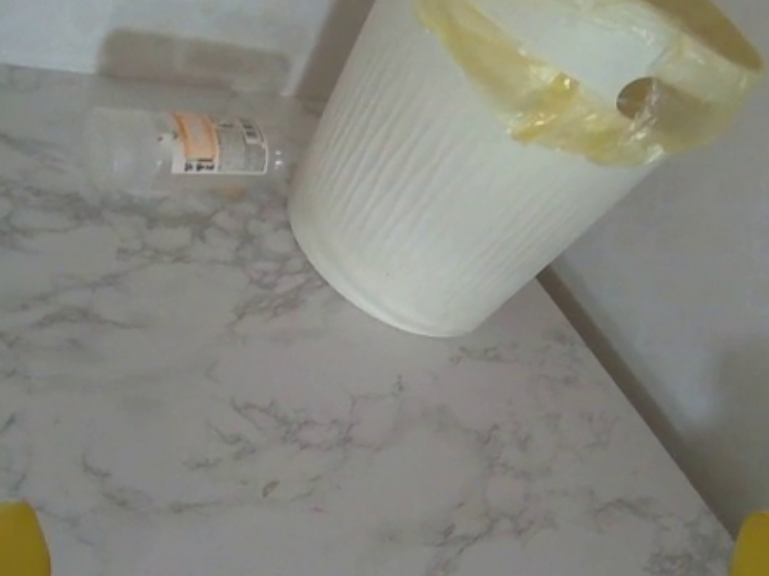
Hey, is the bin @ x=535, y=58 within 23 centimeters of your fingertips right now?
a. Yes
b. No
b
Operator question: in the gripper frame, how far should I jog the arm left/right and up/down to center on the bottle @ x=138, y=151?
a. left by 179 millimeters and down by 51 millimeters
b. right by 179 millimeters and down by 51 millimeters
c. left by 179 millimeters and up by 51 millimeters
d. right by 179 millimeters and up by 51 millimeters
a
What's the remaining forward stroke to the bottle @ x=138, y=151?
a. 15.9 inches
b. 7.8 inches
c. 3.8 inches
a
